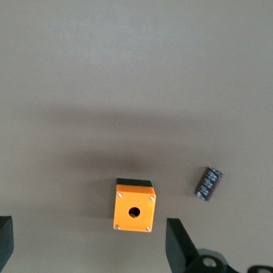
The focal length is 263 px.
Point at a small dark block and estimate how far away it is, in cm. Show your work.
Location: (208, 182)
Edge pixels: (200, 199), (215, 170)
Size in pixels = √((215 - 200)² + (199 - 170)²) = 33 px
True size ≈ 6.3 cm
Distance = focal length · true size / size in pixels = 263 · 6.3 / 33 = 50.2 cm
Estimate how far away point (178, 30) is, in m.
0.462
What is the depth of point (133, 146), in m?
0.513
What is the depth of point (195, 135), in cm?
50.4
